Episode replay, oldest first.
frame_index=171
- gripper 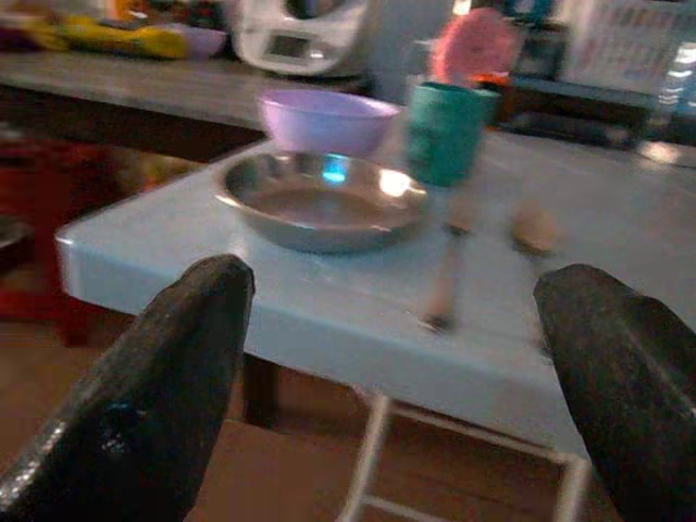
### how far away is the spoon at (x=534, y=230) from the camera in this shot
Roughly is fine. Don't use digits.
Thirty-five centimetres

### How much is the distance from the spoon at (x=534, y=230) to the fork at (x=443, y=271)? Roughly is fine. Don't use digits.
Ten centimetres

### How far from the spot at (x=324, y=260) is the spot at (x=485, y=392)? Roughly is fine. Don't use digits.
Thirteen centimetres

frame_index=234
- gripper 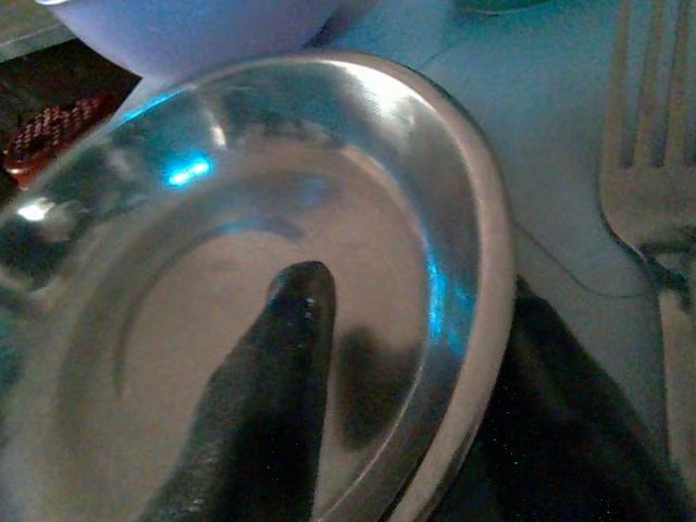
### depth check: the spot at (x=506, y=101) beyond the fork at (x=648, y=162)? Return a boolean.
True

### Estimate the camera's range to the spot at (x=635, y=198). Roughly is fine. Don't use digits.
Ten centimetres

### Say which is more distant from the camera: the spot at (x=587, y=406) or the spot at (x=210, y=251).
The spot at (x=210, y=251)

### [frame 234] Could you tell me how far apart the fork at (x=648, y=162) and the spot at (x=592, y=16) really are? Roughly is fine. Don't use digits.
Six centimetres

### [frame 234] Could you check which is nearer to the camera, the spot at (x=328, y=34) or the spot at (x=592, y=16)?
The spot at (x=592, y=16)

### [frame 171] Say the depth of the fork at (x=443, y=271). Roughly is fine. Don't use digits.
Thirty centimetres

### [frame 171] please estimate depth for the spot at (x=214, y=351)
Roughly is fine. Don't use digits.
Eight centimetres

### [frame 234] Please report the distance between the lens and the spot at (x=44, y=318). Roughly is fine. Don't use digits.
Sixteen centimetres

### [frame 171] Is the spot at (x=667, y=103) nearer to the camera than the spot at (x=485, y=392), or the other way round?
The spot at (x=485, y=392)

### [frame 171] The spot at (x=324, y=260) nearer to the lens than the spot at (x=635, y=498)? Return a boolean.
False

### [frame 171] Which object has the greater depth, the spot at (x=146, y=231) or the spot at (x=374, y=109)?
The spot at (x=374, y=109)

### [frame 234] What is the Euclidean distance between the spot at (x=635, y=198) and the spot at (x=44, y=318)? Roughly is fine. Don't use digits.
Nineteen centimetres

